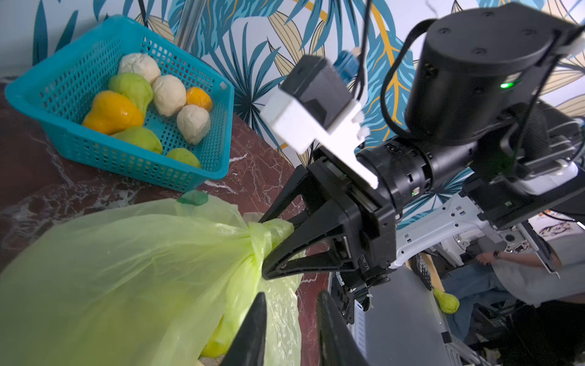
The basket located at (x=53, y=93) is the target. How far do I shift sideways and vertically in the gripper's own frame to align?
left 33.3 centimetres and up 6.3 centimetres

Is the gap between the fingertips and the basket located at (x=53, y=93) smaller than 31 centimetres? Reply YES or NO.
NO

